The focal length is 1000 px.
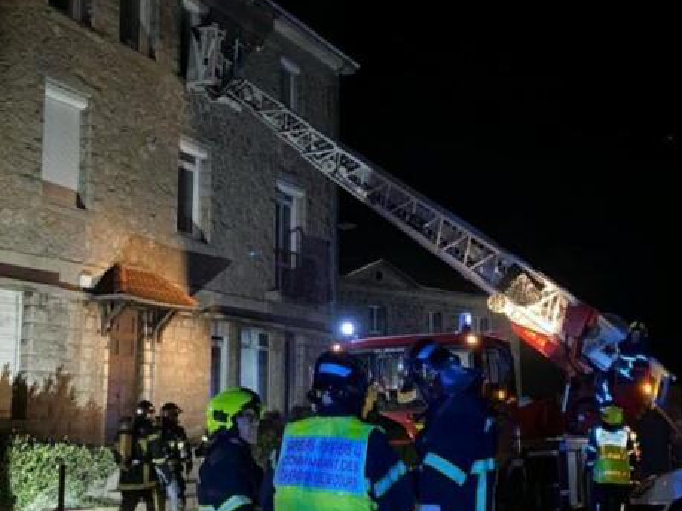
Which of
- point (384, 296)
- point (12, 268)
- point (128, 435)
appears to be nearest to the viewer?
point (128, 435)

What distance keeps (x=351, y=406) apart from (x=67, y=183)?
11.9 m

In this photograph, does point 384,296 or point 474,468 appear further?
point 384,296

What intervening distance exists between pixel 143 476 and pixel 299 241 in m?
11.0

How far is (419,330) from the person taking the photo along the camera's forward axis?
39529mm

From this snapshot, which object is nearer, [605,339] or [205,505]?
[205,505]

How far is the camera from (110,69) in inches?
653

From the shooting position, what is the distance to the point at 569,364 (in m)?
14.8

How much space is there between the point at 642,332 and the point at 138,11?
10.3 m

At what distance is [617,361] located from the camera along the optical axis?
1428 cm

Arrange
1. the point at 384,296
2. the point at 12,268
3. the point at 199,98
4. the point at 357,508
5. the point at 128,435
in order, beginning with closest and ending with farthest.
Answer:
the point at 357,508, the point at 128,435, the point at 12,268, the point at 199,98, the point at 384,296

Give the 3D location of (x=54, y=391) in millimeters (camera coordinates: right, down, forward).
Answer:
(-4274, 2026, 14641)

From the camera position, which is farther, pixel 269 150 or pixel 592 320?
pixel 269 150

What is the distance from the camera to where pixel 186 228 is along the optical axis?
1861cm

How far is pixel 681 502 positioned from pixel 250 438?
8.69 m

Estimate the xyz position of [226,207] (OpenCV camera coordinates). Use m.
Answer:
(-2.23, -0.94, 19.35)

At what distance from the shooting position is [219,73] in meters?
18.9

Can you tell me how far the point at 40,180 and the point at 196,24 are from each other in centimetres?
564

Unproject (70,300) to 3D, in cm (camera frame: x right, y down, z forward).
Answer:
(-416, 70, 1515)

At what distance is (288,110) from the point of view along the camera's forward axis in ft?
63.3

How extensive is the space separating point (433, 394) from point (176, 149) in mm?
13002

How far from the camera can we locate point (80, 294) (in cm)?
1537

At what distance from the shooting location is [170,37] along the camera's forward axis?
18.3m
